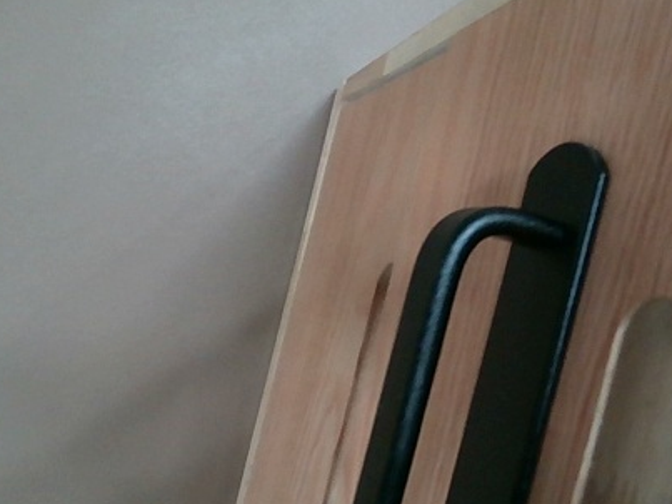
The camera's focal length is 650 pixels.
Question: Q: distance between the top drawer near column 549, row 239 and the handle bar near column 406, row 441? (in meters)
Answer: About 0.061 meters

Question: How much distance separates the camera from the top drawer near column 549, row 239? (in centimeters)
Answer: About 16.3 centimeters

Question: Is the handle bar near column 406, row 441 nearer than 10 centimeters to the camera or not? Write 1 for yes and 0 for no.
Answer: 0

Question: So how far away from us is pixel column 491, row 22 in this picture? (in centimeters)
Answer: About 24.2 centimeters

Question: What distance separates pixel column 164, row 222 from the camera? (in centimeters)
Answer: About 38.2 centimeters

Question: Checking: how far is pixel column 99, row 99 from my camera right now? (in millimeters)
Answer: About 369 millimeters

